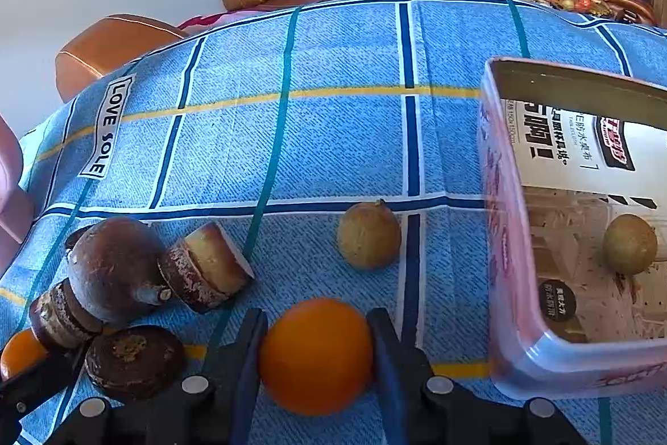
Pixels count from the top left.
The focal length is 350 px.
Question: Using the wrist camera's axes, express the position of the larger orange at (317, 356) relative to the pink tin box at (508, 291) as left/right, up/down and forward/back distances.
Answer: left: 5.7cm, then down: 1.8cm, then forward: 0.3cm

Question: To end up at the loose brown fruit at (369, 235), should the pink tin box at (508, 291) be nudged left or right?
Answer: left

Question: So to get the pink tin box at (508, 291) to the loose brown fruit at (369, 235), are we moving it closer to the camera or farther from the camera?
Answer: farther

